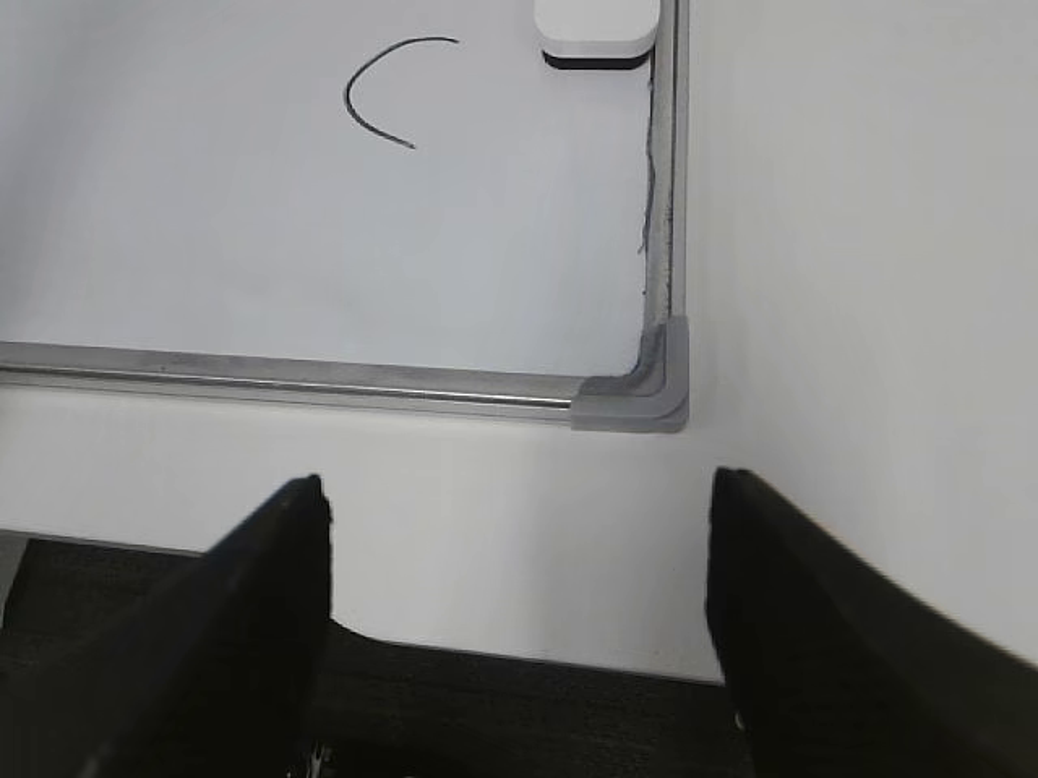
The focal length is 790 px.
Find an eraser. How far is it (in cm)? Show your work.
Location: (597, 28)
Opposite edges: (540, 35), (656, 35)
Size in the image = 656 - 540 = 116 px
Real size: about 5.3 cm
Distance = focal length * real size / size in the image = 790 * 5.3 / 116 = 36.1 cm
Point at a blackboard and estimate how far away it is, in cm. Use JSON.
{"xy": [638, 399], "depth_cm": 30.0}
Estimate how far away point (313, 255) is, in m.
0.35
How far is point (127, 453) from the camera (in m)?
0.32
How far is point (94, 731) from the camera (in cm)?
6.2
